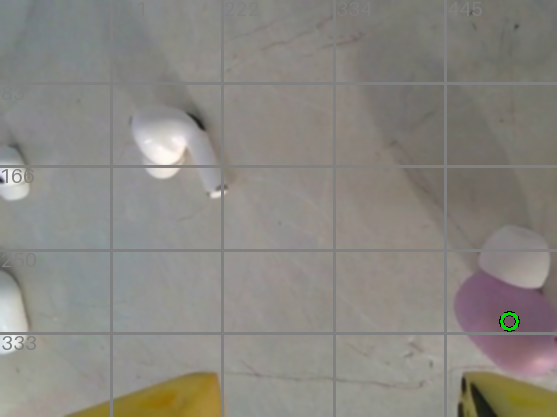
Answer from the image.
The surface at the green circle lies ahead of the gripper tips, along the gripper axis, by 0.007 m.
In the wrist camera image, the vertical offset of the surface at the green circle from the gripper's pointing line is 0.012 m up.
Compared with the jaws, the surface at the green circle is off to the right.
